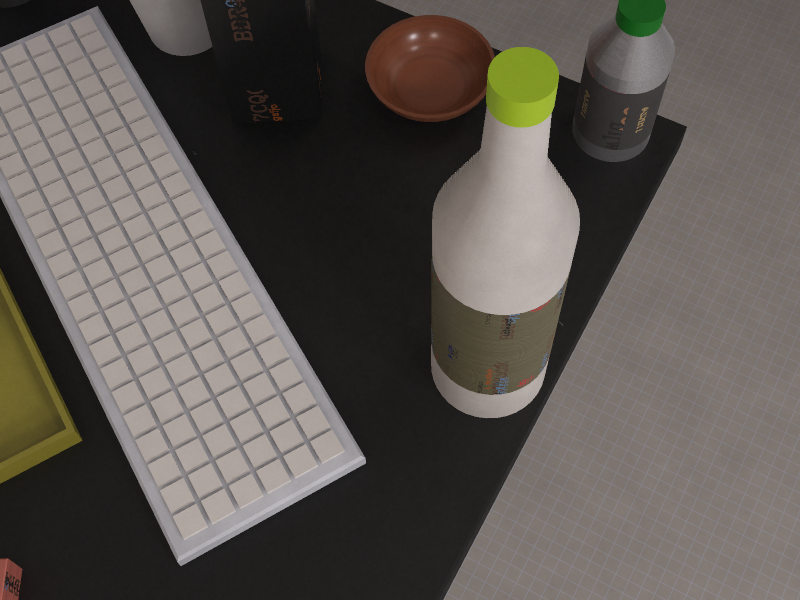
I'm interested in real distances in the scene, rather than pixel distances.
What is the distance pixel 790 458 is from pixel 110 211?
92.8 cm

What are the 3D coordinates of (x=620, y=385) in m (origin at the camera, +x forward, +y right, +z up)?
(1.395, 0.280, -0.109)

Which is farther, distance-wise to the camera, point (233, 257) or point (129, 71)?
point (129, 71)

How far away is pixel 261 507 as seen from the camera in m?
0.674

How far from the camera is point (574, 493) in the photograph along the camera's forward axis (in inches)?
52.42

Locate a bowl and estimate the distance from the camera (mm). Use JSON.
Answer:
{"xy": [429, 67], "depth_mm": 841}

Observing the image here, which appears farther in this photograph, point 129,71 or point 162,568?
point 129,71

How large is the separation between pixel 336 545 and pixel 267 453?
7.1 cm

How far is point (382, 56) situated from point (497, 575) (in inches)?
27.35

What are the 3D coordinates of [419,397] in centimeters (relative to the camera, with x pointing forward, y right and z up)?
(72.0, 1.3, -6.4)

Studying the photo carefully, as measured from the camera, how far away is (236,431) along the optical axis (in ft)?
2.278

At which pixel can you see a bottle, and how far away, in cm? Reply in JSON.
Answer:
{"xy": [623, 81], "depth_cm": 72.2}

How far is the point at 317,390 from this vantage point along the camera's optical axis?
0.709 metres

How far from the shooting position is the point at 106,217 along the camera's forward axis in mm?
770

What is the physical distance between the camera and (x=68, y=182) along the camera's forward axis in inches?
31.01

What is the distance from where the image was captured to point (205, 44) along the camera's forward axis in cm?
85.2

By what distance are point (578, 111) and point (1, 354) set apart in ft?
1.425

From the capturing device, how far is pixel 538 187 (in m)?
0.516

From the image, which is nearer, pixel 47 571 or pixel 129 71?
pixel 47 571
